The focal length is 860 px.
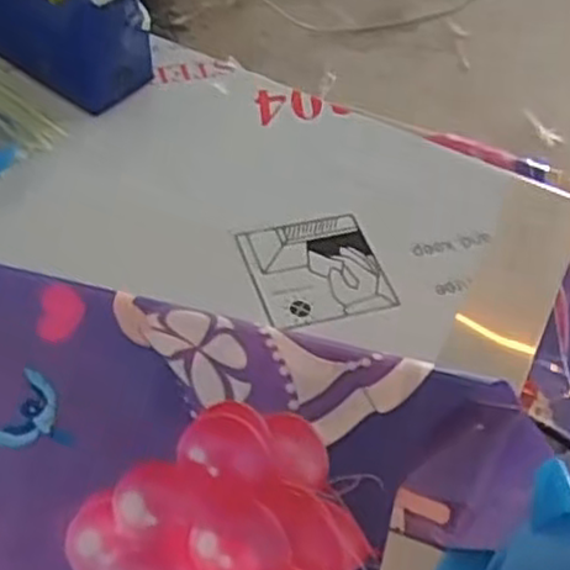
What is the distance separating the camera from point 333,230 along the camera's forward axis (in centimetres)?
63.4

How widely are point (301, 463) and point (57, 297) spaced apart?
18.4 centimetres

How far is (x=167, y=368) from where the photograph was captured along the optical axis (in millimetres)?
528

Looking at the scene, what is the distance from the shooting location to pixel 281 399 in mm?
521

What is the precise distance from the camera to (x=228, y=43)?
1.509m

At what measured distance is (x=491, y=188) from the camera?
67.1cm

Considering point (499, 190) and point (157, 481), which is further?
point (499, 190)

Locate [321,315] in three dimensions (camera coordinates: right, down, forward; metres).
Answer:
(0.025, 0.020, 0.587)

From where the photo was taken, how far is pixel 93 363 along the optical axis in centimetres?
52.7

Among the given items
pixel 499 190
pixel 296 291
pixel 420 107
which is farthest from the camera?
pixel 420 107

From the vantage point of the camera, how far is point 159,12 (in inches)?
56.48

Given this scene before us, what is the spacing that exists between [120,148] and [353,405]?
0.956ft

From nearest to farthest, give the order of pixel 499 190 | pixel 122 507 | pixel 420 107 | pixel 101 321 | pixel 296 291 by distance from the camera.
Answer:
pixel 122 507, pixel 101 321, pixel 296 291, pixel 499 190, pixel 420 107

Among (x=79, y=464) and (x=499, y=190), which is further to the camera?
(x=499, y=190)

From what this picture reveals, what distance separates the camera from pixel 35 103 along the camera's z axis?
679 millimetres

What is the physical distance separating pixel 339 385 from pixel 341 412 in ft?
0.055

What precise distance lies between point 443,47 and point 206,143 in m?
0.914

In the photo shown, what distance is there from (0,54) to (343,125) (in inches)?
11.56

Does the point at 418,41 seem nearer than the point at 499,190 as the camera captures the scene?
No

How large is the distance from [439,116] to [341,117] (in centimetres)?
77.9

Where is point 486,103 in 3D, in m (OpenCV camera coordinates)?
(0.330, -0.298, 1.399)

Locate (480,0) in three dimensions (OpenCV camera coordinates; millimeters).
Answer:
(363, -528, 1578)

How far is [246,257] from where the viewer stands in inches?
24.11
